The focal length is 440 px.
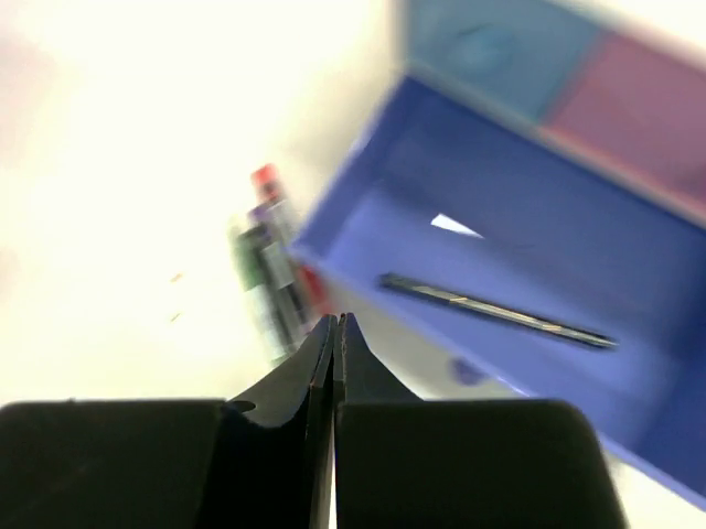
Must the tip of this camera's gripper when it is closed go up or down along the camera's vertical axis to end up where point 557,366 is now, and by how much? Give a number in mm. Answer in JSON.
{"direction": "down", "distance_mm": 41}

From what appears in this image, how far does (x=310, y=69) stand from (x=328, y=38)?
0.028m

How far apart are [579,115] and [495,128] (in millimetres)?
112

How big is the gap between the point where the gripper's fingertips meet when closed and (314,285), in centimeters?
13.6

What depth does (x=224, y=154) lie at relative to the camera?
308mm

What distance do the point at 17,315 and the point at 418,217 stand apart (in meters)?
0.288

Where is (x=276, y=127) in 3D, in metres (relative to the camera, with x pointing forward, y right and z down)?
(0.308, -0.056, -0.099)

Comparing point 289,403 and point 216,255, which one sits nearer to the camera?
point 289,403

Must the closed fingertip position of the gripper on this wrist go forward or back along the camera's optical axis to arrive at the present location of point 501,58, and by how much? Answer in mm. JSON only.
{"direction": "forward", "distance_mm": 28}

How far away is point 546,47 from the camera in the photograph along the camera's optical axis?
0.159 m

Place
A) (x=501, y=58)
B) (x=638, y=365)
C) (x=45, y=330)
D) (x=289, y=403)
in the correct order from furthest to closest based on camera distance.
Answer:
1. (x=45, y=330)
2. (x=638, y=365)
3. (x=501, y=58)
4. (x=289, y=403)

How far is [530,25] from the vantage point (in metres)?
0.155

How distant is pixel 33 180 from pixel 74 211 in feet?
0.141

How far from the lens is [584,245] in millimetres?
273

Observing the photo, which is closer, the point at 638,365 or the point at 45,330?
the point at 638,365

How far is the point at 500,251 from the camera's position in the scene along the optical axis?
27.8 cm

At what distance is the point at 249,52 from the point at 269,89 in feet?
0.115

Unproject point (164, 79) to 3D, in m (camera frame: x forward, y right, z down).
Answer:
(0.322, -0.142, -0.140)

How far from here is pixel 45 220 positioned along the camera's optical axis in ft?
1.027

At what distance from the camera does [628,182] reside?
0.204 meters

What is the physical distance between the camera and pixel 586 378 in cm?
26.2

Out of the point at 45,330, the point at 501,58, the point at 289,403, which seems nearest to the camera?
the point at 289,403

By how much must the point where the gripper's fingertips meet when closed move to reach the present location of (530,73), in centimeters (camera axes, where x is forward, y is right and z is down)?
(2.6, 7.6, -9.8)

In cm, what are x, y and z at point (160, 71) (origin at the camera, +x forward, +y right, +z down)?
(32.4, -14.6, -14.7)

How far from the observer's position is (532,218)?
0.279 meters

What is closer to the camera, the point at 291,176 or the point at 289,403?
the point at 289,403

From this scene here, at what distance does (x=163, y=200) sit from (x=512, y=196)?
0.239 metres
